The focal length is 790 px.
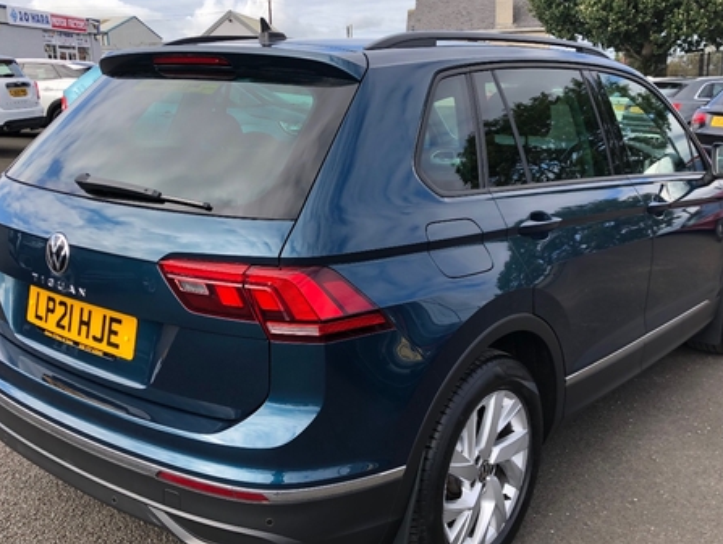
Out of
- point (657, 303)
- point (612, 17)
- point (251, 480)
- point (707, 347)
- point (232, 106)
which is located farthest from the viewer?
point (612, 17)

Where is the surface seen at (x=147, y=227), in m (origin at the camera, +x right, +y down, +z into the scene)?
(-0.57, -0.12, 2.11)

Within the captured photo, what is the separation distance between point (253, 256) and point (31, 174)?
3.54 feet

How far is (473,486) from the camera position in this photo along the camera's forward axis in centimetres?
246

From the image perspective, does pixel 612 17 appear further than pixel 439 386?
Yes

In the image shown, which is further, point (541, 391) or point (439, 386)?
point (541, 391)

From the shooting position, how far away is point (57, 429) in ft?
7.47

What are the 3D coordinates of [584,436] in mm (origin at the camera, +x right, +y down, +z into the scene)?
(1021, 751, 3591)

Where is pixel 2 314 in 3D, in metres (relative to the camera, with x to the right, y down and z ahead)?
(-1.18, 0.14, 2.59)

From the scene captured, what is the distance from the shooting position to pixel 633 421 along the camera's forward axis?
374 cm

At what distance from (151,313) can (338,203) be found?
575 millimetres

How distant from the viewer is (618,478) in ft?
10.6

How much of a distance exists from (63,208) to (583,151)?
6.31ft

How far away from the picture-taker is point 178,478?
2009 millimetres

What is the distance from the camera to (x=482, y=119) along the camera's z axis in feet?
8.57

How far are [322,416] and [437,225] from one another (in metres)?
0.64

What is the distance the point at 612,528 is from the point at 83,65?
1698 centimetres

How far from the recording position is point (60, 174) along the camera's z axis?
2502 mm

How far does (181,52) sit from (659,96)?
8.04 feet

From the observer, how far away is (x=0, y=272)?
2.55 m

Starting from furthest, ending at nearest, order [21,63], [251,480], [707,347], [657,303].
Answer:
1. [21,63]
2. [707,347]
3. [657,303]
4. [251,480]

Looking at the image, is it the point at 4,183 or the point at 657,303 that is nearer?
the point at 4,183

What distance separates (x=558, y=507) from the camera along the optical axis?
3.00 metres
